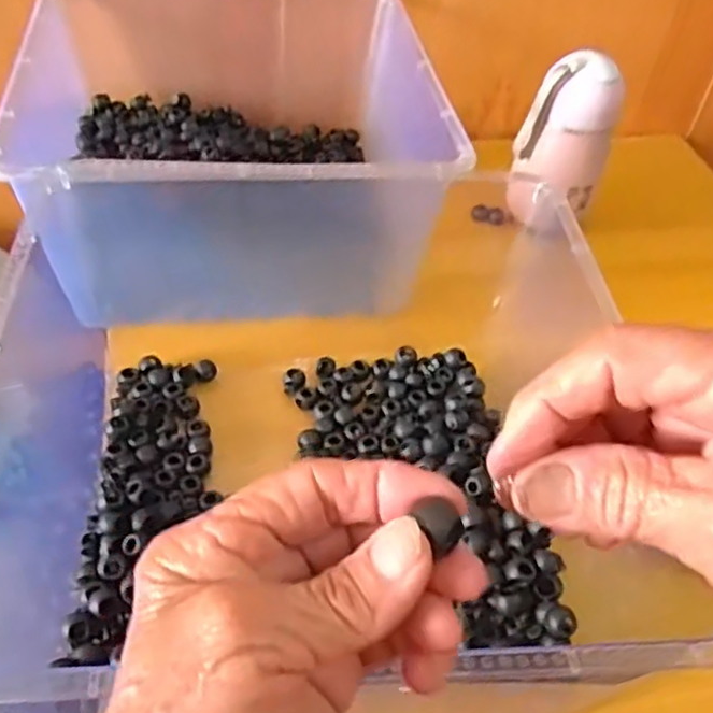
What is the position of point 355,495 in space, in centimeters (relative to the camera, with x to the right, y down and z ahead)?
(0.0, 3.9, 21.0)

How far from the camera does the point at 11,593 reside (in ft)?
1.605

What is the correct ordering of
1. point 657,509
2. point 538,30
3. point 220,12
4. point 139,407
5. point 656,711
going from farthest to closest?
point 538,30 > point 220,12 > point 139,407 > point 656,711 > point 657,509

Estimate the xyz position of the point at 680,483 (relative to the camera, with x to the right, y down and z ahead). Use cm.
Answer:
(8.0, 3.1, 18.5)

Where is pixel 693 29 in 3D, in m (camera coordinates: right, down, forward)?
(0.323, -0.313, 0.732)

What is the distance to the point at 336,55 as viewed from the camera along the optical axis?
71.1cm

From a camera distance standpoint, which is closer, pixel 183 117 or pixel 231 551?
pixel 231 551

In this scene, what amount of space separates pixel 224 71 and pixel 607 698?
60.1 cm

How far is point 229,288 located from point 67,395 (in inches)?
5.45

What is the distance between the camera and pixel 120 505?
0.421 metres

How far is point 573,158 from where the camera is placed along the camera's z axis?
61.5cm

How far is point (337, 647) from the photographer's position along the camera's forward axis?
0.604 ft

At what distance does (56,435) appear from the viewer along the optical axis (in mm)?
531

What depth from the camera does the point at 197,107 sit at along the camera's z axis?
2.324ft

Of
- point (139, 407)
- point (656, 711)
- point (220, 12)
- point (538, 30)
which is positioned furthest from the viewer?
point (538, 30)

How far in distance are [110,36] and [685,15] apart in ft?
1.744

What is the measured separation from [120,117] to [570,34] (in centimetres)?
43.2

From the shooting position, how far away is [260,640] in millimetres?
175

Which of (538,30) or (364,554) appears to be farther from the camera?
(538,30)

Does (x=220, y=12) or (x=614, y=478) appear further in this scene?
(x=220, y=12)

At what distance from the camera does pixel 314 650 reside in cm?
18.1
